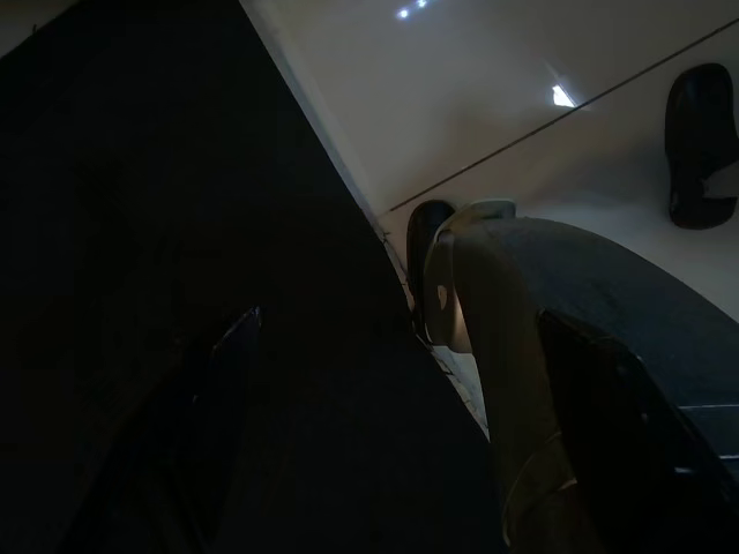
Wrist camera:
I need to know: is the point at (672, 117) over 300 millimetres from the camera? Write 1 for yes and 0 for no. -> 1
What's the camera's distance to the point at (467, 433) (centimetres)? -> Close to 61.2 centimetres.
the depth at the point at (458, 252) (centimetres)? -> Its depth is about 24.4 centimetres.
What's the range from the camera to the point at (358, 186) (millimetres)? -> 607 millimetres or so.
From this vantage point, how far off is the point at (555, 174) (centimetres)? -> 57.0 centimetres.
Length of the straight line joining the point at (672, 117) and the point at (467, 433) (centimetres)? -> 46.0 centimetres
